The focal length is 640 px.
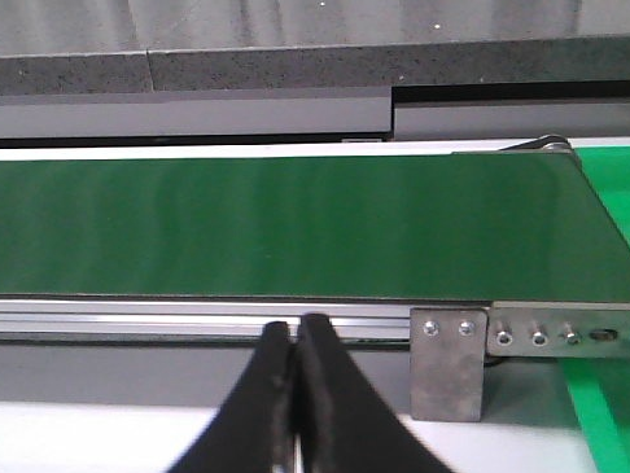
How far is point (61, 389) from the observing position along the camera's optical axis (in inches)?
13.76

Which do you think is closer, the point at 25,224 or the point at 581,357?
the point at 581,357

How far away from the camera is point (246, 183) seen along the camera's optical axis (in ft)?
1.287

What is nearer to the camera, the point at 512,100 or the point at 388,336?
the point at 388,336

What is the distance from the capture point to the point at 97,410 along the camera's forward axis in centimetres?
33.7

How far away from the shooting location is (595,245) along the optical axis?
320mm

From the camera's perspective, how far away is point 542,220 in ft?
1.118

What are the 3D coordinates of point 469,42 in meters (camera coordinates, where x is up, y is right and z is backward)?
(0.162, 0.129, -0.530)

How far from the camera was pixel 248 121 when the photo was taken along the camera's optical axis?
60.0cm

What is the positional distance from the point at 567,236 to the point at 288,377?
0.887 feet

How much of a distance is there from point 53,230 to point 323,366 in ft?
0.990

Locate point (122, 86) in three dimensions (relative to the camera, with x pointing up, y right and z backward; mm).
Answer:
(138, -177, -576)

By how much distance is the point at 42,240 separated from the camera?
0.347 metres

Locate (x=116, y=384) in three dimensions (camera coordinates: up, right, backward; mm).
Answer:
(-80, -109, -352)

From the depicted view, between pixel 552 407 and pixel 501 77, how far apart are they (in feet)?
1.019

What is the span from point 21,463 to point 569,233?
0.954 ft

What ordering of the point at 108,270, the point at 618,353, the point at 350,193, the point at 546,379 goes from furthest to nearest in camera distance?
1. the point at 350,193
2. the point at 546,379
3. the point at 108,270
4. the point at 618,353

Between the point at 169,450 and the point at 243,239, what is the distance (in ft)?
0.358

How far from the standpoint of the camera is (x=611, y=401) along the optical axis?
32.4 centimetres

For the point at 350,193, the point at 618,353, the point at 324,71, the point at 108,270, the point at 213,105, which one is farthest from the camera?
the point at 213,105

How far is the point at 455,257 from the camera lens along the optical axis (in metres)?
0.317

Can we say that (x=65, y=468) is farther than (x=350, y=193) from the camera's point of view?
No

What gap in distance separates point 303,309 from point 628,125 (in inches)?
16.66
